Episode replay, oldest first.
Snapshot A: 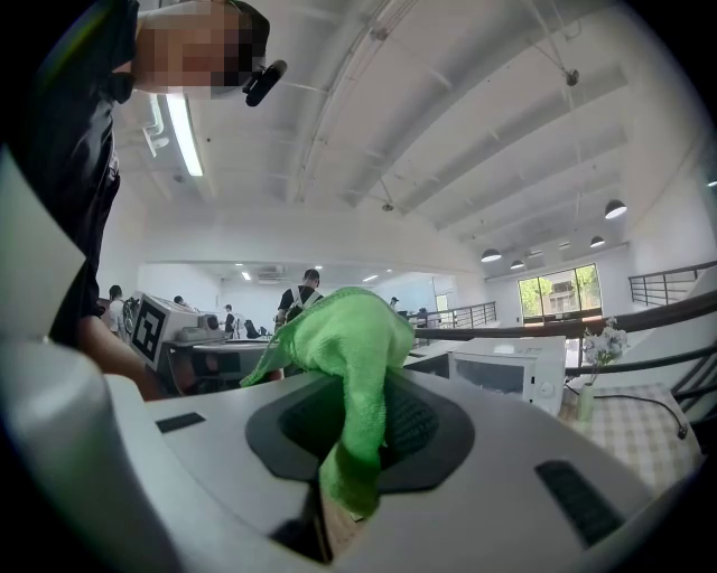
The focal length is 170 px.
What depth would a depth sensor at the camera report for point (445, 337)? Along the camera's viewing axis, point (445, 337) is 1.04 m out.
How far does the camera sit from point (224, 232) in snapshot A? Looking through the camera, point (224, 232) in snapshot A is about 2.41 m away.
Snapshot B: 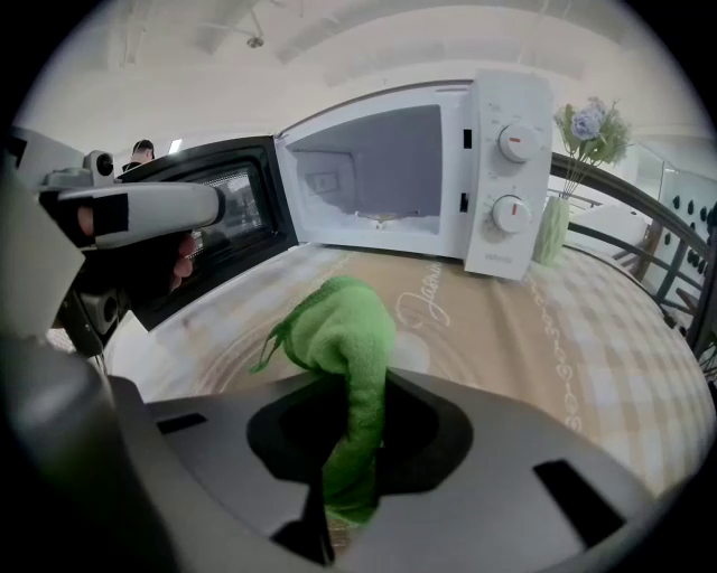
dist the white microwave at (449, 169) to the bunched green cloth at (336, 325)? In the real scene, the white microwave at (449, 169) and the bunched green cloth at (336, 325) are separated by 0.23 m, point to point.
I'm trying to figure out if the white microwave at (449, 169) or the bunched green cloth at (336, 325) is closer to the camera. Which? The white microwave at (449, 169) and the bunched green cloth at (336, 325) differ in depth, and the closer of them is the bunched green cloth.
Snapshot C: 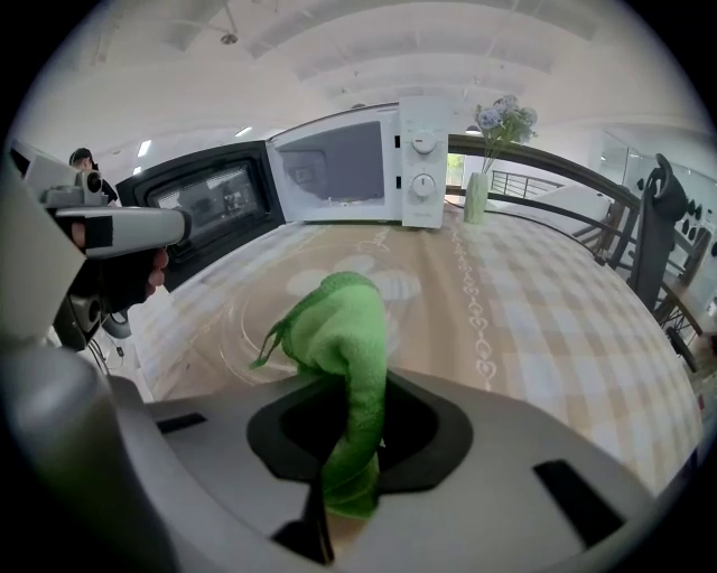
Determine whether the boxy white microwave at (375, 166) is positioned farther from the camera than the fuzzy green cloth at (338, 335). Yes.
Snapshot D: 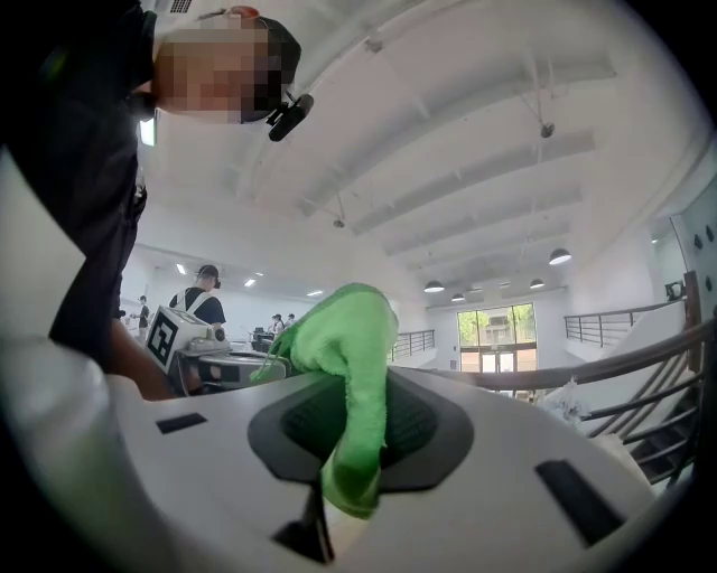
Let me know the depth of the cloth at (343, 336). The camera is separated from the cloth at (343, 336) by 0.09 m.
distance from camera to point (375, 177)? The distance between the lens and point (375, 177) is 2.72 m.
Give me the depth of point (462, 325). The photo places point (462, 325) at a depth of 6.01 m.
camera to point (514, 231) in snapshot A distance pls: Point (514, 231) in snapshot A appears at a camera distance of 4.14 m.
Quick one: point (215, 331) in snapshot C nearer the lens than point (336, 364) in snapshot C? No.
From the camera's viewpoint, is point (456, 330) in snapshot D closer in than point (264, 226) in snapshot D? No.
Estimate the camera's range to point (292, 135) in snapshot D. The camera sees point (292, 135) in snapshot D at a depth of 1.65 m.
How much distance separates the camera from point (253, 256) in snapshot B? The distance from the camera to point (253, 256) in snapshot B is 0.30 m.
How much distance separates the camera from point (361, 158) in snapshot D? Along the camera's viewing axis, point (361, 158) in snapshot D is 2.25 m out.
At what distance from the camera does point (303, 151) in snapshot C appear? Along the camera's viewing axis, point (303, 151) in snapshot C is 0.45 m out.
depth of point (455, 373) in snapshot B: The camera's distance to point (455, 373) in snapshot B comes out to 0.12 m.
